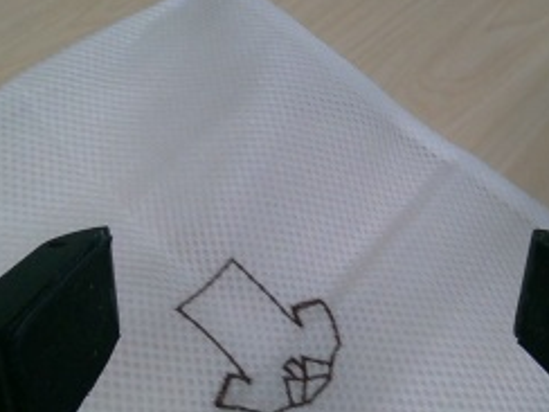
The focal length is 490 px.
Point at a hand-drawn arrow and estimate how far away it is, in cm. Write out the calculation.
Pixel: (264, 354)
Edges: (233, 257), (292, 405)
Size in the image = sqrt((292 - 233)**2 + (405 - 257)**2) = 159 px
Real size ~ 6.9 cm
Distance from the camera = focal length * real size / size in the image = 490 * 6.9 / 159 = 21.3 cm
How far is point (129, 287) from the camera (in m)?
0.209
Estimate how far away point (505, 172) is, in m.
0.266
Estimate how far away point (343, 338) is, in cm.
20.7
